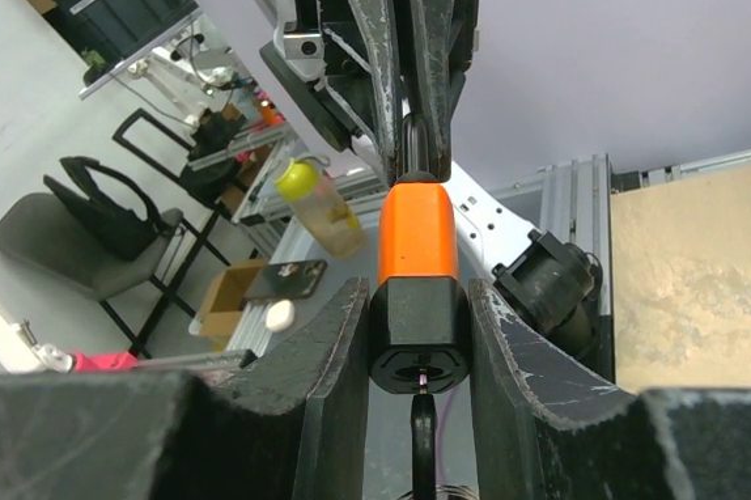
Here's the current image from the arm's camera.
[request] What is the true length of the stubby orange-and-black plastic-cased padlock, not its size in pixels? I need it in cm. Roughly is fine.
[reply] 5 centimeters.
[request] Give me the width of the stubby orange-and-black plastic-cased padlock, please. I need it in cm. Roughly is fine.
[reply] 2 centimeters.
